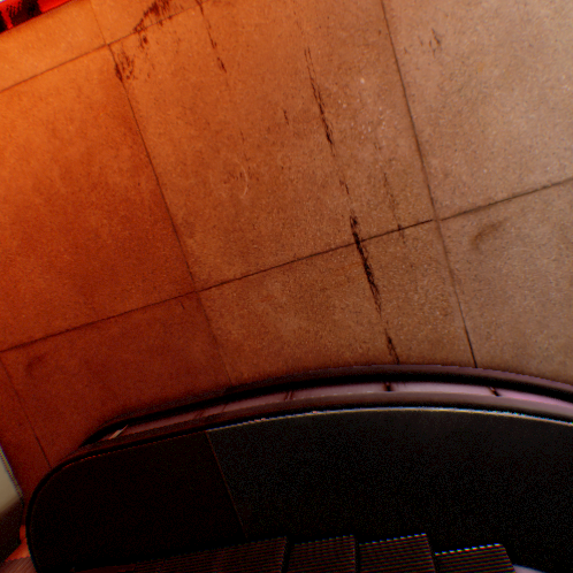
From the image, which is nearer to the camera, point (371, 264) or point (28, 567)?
point (371, 264)

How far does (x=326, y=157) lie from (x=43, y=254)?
1.91 metres

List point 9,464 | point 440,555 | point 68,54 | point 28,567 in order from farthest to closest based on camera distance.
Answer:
point 9,464 > point 28,567 > point 68,54 > point 440,555

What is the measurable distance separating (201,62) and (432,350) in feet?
6.91

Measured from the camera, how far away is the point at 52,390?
2676 mm

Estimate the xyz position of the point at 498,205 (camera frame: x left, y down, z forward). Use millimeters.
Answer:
(-1157, -444, 1923)

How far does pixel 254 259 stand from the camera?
2225 mm

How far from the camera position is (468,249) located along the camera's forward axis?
6.55 feet

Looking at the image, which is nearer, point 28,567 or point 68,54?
point 68,54

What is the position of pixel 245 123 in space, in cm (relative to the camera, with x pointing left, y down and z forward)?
(23, -92, 206)

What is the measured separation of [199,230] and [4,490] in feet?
7.00

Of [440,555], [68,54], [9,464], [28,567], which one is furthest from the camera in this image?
[9,464]

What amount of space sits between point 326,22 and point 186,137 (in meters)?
0.98

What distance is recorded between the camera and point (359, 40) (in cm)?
187

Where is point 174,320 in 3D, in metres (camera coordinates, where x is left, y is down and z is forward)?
(0.71, 0.21, 2.40)

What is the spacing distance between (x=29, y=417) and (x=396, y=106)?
10.4 feet

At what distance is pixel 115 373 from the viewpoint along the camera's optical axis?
2.56m

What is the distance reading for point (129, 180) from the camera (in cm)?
225

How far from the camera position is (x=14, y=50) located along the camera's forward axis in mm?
2202

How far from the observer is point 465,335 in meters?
2.10

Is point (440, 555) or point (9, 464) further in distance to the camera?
point (9, 464)

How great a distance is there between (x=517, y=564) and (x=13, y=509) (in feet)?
9.93

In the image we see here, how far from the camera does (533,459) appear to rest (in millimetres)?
1679
